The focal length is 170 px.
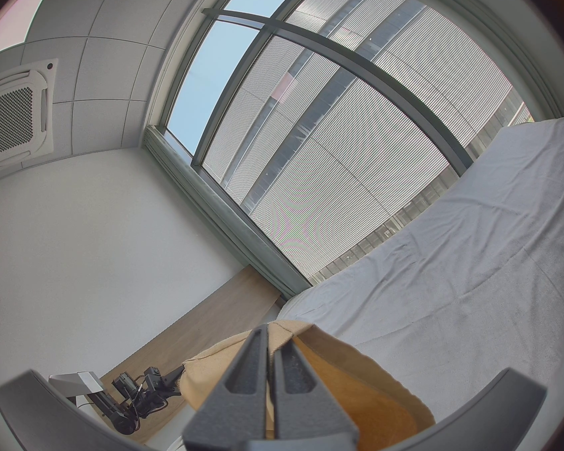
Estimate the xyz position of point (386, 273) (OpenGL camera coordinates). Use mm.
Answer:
(450, -199, -669)

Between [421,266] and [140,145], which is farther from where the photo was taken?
[140,145]

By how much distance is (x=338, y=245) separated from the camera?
1.259 meters

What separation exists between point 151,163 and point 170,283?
157.1 cm

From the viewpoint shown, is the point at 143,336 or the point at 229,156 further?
the point at 229,156

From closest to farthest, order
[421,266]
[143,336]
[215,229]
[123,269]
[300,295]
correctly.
[421,266]
[143,336]
[123,269]
[300,295]
[215,229]

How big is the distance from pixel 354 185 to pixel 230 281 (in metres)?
1.144

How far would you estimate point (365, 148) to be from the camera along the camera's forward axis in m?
1.007

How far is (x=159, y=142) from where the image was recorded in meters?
1.548

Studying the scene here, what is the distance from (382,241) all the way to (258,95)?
1.437 metres

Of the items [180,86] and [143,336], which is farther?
[180,86]

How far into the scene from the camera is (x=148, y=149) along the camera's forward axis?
5.577ft

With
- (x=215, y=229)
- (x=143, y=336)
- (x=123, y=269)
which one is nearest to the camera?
(x=143, y=336)

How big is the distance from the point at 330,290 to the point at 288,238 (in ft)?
1.935

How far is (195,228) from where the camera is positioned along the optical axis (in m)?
1.506

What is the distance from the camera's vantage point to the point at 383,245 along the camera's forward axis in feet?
3.042

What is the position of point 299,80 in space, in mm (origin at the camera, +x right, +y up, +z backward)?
(138, 1040, -1042)

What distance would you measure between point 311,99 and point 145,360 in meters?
1.903

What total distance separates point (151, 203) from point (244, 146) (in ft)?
3.346

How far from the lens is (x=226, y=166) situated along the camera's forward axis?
61.00 inches

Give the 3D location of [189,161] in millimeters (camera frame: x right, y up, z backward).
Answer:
(-988, 708, -1662)

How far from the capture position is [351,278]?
2.972ft

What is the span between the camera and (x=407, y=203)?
972 millimetres
